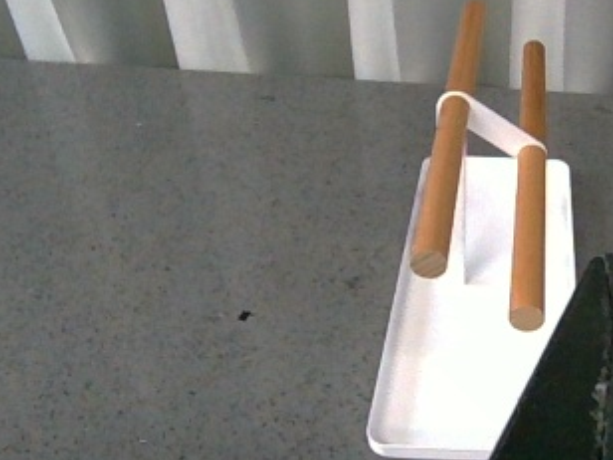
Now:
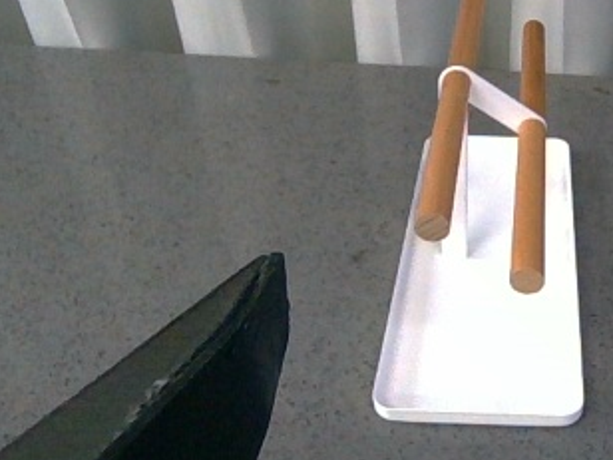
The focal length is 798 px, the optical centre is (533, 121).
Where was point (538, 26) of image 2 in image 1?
[538, 47]
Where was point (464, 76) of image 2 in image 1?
[463, 102]
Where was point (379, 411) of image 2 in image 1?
[373, 447]
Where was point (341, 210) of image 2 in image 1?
[336, 233]
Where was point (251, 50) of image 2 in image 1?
[247, 66]
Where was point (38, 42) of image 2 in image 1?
[31, 57]
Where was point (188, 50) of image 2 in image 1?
[182, 66]
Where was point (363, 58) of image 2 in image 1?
[360, 75]
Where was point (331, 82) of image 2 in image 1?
[328, 99]
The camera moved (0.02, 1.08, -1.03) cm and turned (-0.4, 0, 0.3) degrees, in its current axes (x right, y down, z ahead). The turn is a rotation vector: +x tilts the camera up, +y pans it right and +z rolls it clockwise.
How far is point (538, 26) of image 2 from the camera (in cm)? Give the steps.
In image 1: (538, 47)
Lens distortion: small
With the camera's turn undone = (538, 47) rotated by (0.4, 0, -0.3) degrees = (538, 41)
Parallax in y = 41 - 26 = 15 px
Pixels from centre = 41 - 121 = -80 px
Depth = (focal length * move down - pixels from centre * move ahead) / parallax = (798 * 1.08 - (-80) * (-1.03)) / 15 = (861.84 - 82.4) / 15 = 779.44 / 15 = 52.0 cm
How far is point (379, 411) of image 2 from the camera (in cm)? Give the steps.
In image 1: (373, 447)
Lens distortion: small
With the camera's turn undone = (373, 447) rotated by (0.4, 0, -0.3) degrees = (375, 441)
Parallax in y = 441 - 411 = 30 px
Pixels from centre = 441 - 121 = 320 px
Depth = (focal length * move down - pixels from centre * move ahead) / parallax = (798 * 1.08 - 320 * (-1.03)) / 30 = (861.84 - (-329.6)) / 30 = 1191.44 / 30 = 39.7 cm
